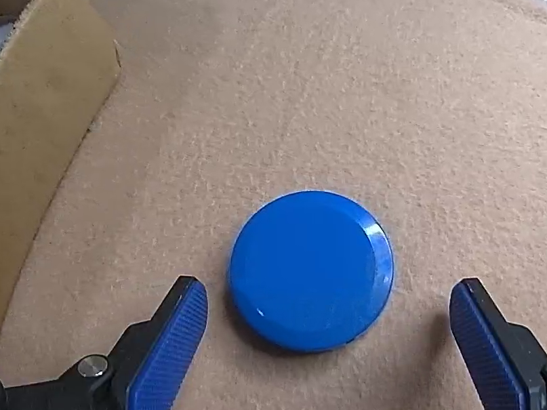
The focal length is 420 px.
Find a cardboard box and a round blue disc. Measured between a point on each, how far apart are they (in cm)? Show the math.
Cardboard box: pixel (10, 148), depth ≈ 11.4 cm
Round blue disc: pixel (311, 261), depth ≈ 11.9 cm
Offset across the image ≈ 11.0 cm
Depth offset = 11.9 − 11.4 = 0.5 cm
Straight-line distance = √(offset across the image² + depth offset²) = √(11.0² + 0.5²) = 11.0 cm
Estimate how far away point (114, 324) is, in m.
0.128
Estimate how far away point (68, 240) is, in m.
0.142
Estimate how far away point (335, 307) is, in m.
0.114
